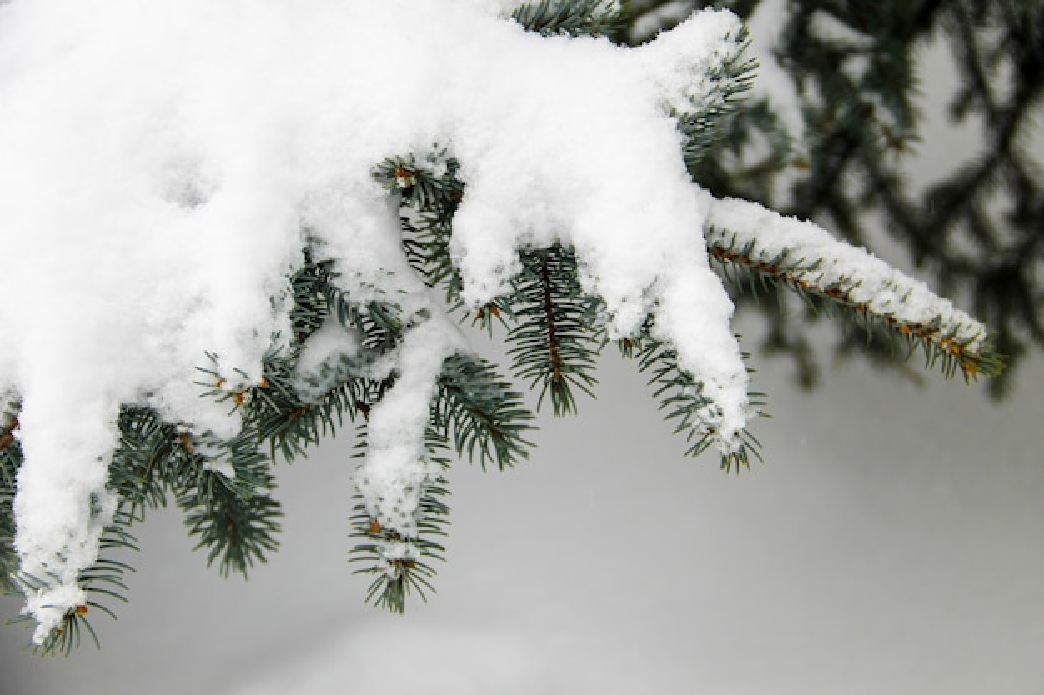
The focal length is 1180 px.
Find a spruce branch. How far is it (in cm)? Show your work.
Location: (846, 284)
Opposite edges: (712, 217), (1003, 360)
Size in the image = sqrt((1003 - 712)^2 + (360 - 217)^2) = 324 px
Real size: about 14.0 cm
Depth = focal length * real size / size in the image = 1180 * 14.0 / 324 = 51.0 cm
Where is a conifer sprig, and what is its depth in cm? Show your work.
Location: (864, 314)
Opposite edges: (707, 240), (1001, 367)
Size in the image = sqrt((1001 - 707)^2 + (367 - 240)^2) = 320 px
Real size: about 14.0 cm
Depth = focal length * real size / size in the image = 1180 * 14.0 / 320 = 51.6 cm
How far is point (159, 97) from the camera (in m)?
0.47
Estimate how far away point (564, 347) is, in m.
0.51
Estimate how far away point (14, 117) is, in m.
0.46
